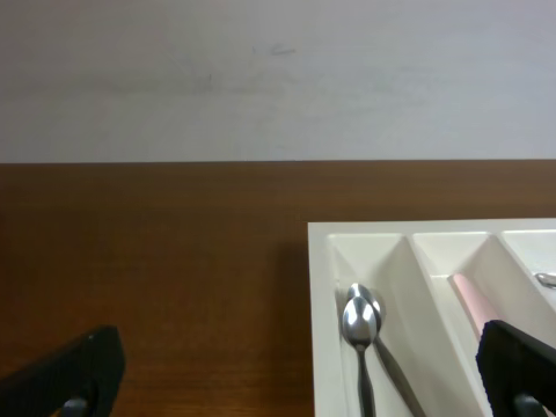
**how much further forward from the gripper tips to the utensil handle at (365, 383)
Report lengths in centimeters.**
That'd be 11.3 cm.

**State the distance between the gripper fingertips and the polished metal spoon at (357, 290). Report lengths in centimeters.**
The gap is 22.4 cm.

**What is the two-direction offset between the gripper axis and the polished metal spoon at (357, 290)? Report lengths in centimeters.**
It's 4.5 cm to the right and 12.5 cm down in the gripper's frame.

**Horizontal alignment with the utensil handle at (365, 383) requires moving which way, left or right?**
Confirmed: right.

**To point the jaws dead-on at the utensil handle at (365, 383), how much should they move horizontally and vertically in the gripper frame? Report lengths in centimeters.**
To line the gripper up with the utensil handle at (365, 383) in its own frame, it should move 4.4 cm to the right and 15.5 cm down.

